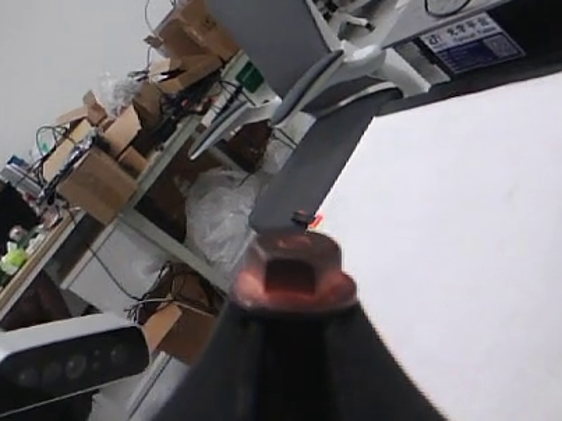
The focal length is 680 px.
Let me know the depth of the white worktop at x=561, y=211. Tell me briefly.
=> 495 mm.
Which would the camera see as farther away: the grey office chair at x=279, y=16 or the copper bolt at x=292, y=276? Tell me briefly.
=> It's the grey office chair.
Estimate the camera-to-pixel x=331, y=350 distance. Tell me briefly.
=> Maybe 98 mm.
